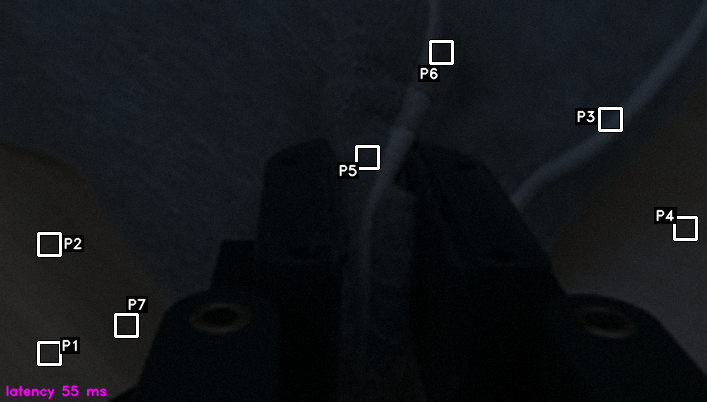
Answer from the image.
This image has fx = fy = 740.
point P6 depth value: 11.4 cm
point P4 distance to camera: 14.1 cm
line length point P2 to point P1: 2.3 cm
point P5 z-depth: 9.7 cm
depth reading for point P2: 14.7 cm
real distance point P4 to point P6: 6.2 cm
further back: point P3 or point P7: point P7
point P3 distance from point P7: 9.2 cm
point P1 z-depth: 13.5 cm
